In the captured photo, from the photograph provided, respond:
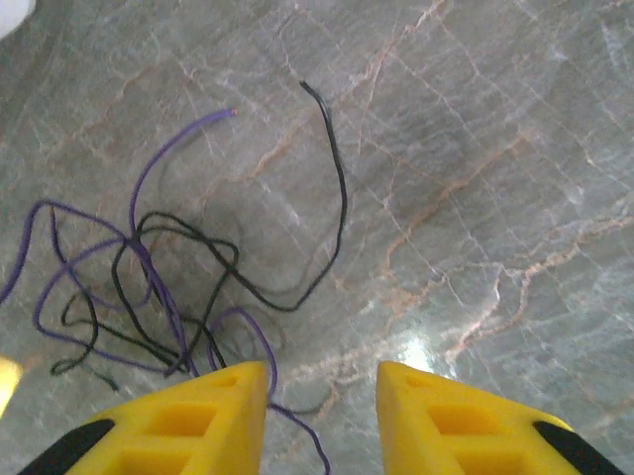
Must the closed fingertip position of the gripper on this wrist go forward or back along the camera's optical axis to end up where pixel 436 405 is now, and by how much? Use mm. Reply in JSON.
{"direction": "back", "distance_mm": 23}

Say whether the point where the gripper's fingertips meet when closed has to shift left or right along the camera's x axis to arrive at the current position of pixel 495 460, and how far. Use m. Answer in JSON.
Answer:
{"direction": "right", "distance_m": 0.026}

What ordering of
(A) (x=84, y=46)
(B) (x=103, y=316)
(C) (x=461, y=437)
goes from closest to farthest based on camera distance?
(C) (x=461, y=437) → (A) (x=84, y=46) → (B) (x=103, y=316)

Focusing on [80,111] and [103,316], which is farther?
[103,316]

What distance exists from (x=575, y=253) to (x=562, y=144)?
0.035 meters

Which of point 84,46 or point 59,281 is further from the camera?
point 59,281

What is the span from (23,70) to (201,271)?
0.110 m

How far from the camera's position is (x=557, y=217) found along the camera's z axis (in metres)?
0.122

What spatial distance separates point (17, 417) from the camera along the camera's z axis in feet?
0.693

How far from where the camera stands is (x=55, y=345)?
0.191 meters

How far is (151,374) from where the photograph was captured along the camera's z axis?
180 mm

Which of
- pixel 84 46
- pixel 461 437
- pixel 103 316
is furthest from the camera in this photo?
pixel 103 316

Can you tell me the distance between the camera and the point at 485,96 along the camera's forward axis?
119 millimetres

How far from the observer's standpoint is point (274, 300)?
15.4 cm

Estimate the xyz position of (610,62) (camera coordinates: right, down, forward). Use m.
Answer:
(0.083, -0.049, 0.110)

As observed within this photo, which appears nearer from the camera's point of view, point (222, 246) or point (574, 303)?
point (574, 303)

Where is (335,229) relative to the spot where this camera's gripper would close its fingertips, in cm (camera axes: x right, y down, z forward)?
(0.5, -3.7, 4.8)

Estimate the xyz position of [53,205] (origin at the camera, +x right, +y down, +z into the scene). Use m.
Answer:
(-0.119, -0.013, 0.170)

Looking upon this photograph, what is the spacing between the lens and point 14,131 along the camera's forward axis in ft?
0.544

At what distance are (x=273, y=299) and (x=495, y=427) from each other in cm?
10.2

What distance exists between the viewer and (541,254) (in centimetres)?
12.6

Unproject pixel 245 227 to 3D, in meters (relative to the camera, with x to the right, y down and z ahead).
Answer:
(-0.029, -0.003, 0.150)

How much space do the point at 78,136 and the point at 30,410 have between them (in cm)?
15.5

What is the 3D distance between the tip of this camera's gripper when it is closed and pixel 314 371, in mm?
68

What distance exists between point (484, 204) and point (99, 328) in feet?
0.577

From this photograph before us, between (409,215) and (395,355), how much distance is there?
5.5 cm

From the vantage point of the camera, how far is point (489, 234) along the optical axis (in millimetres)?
129
